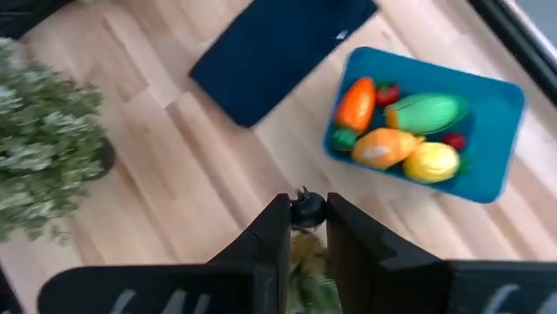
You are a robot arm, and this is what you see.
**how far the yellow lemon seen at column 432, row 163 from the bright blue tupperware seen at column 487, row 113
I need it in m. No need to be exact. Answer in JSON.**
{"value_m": 0.10}

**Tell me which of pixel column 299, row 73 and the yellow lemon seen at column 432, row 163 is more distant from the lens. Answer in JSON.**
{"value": "pixel column 299, row 73"}

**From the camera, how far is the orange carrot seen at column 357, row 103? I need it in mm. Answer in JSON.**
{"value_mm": 331}

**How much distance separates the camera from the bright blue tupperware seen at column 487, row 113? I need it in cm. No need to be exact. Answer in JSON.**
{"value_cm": 33}

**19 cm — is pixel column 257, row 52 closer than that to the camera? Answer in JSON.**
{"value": false}

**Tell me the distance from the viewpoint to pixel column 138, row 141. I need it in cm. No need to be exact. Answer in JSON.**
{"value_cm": 39}

